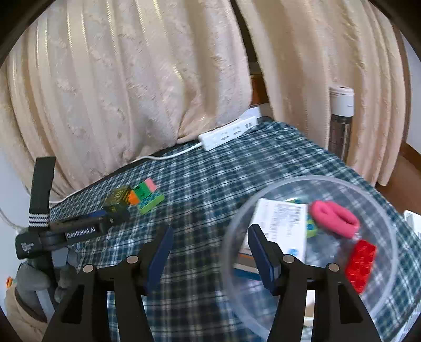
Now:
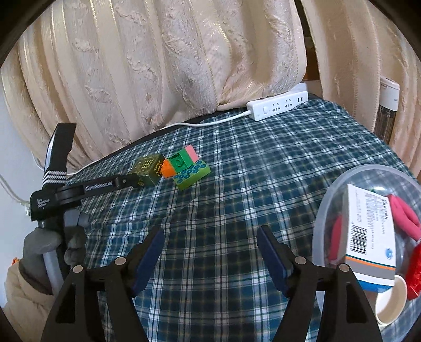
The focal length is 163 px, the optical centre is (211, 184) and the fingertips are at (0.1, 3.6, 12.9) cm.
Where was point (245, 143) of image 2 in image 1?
[194, 172]
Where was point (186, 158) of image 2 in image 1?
[145, 189]
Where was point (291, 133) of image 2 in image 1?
[234, 159]
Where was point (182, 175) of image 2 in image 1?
[143, 202]
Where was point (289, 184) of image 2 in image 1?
[220, 204]
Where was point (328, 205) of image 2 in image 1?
[239, 218]
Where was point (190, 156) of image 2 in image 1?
[149, 187]
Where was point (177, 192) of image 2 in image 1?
[140, 216]
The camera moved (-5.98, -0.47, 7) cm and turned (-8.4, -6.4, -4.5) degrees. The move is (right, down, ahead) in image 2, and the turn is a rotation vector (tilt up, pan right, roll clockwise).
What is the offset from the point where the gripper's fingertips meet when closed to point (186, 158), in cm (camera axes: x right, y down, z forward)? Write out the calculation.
Same point in image 1: (145, 189)
Lens distortion: too large to triangulate
Estimated depth: about 26.5 cm
Right of the camera: about -4.2 cm
Down from the camera: about -4.4 cm
Offset = (right, down, depth) - fingertips = (-4.2, -4.4, 26.5) - (0.1, 3.6, 12.9) = (-4.3, -8.0, 13.6) cm
Is that point where the fingertips would close? no
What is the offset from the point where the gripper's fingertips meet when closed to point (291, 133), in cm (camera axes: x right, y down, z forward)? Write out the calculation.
Same point in image 1: (234, 159)
Lens distortion: too large to triangulate
Estimated depth: about 28.2 cm
Right of the camera: about 15.8 cm
Down from the camera: about -10.2 cm
Offset = (right, down, depth) - fingertips = (15.8, -10.2, 28.2) - (0.1, 3.6, 12.9) = (15.7, -13.8, 15.3) cm
Is that point where the fingertips would close? no
